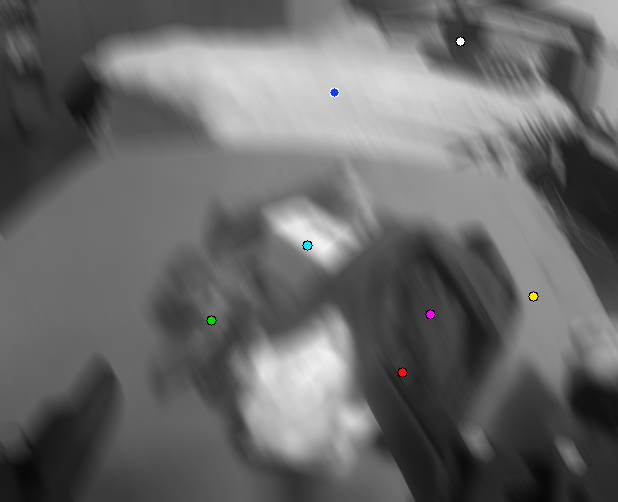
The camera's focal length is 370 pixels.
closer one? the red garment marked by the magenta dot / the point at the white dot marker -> The red garment marked by the magenta dot
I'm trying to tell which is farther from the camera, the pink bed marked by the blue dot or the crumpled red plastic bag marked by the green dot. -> The pink bed
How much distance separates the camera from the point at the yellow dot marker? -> 253 millimetres
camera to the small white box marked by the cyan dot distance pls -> 187 millimetres
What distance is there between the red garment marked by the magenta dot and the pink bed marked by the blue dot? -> 603 millimetres
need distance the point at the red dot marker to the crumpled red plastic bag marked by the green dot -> 92 millimetres
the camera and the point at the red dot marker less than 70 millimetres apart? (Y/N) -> N
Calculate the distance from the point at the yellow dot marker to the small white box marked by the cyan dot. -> 198 millimetres
